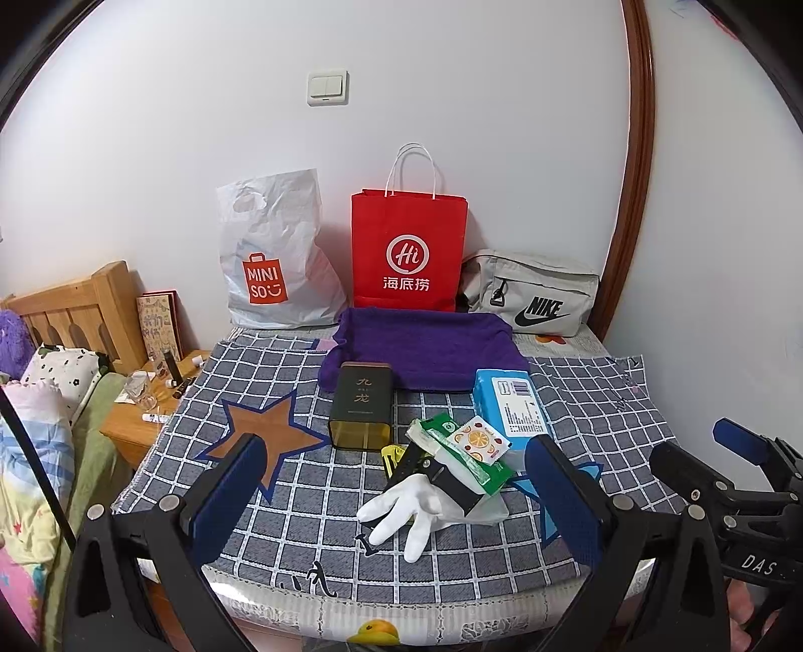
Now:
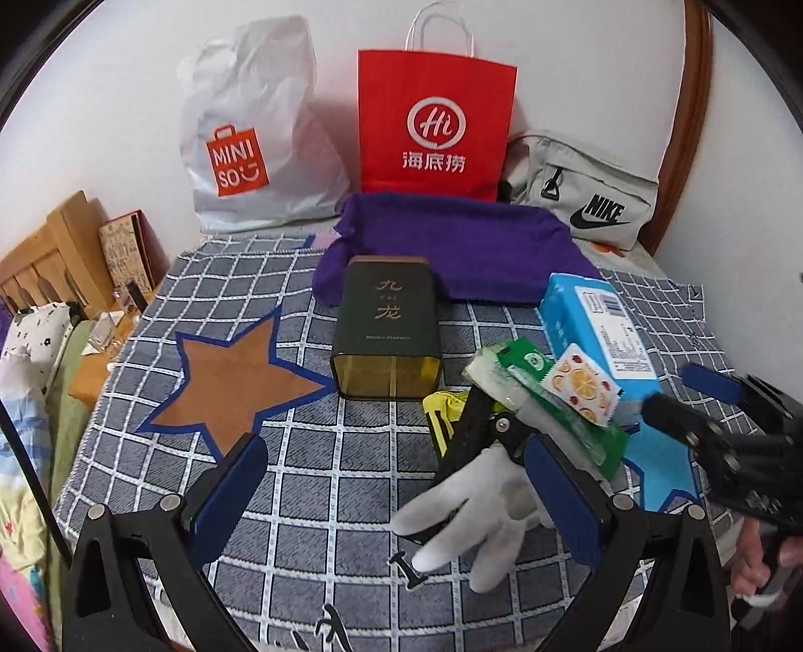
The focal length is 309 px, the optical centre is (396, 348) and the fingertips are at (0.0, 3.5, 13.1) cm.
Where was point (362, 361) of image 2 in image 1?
[347, 426]
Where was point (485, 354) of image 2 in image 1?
[416, 423]
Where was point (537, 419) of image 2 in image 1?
[446, 459]
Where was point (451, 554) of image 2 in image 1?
[389, 534]
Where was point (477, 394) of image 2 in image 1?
[413, 446]
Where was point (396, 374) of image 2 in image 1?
[368, 435]
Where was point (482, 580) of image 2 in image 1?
[410, 553]
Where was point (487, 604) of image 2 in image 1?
[416, 571]
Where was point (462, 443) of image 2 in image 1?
[401, 472]
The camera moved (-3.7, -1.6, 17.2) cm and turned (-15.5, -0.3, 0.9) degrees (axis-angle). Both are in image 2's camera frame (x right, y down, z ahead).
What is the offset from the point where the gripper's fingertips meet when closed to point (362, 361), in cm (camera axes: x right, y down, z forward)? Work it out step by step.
Match in image 1: (347, 426)
Lens distortion: too large to triangulate
Depth ≈ 21.5 cm
Right of the camera = (x − centre x) × depth / focal length = (362 − 396) × 21.5 / 309 = -2.4 cm
Down from the camera = (y − centre y) × depth / focal length = (361 − 348) × 21.5 / 309 = 0.9 cm
Offset = (right, down, depth) − fingertips = (-2.4, 0.9, 21.5) − (0.0, 3.5, 13.1) = (-2.4, -2.6, 8.4) cm
Between the fingers? no
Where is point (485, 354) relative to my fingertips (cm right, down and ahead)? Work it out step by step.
Match in image 1: (416, 423)
Lens distortion: small
Corrected for the turn = (416, 423) rotated by (15.5, 0.3, -0.9) degrees = (418, 338)
Disparity in x = 418 − 485 = -67 px
Pixels from centre = 418 − 396 = 22 px
Depth = (focal length × move right − pixels from centre × move ahead) / disparity = (309 × (-3.7) − 22 × 17.2) / (-67) = (-1143.3 − 378.4) / (-67) = -1521.7 / (-67) = 22.7 cm
Right of the camera ≈ 6.7 cm
Down from the camera ≈ 0.4 cm
Offset = (right, down, depth) − fingertips = (6.7, 0.4, 22.7) − (0.0, 3.5, 13.1) = (6.7, -3.1, 9.6) cm
Between the fingers? no
